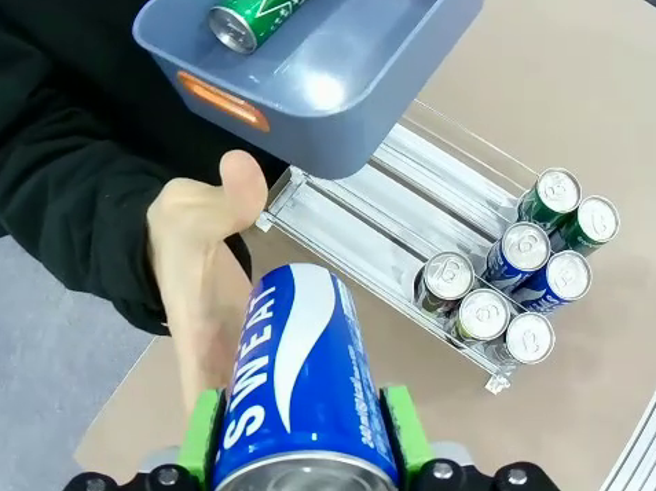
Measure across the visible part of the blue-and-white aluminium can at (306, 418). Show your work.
True size ≈ 4.3 cm
Endpoints: (227, 408), (385, 428)
Size in the image = √((385 - 227)² + (428 - 408)²) = 159 px
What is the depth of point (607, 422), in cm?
53.2
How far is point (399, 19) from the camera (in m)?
0.40
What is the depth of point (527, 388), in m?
0.56
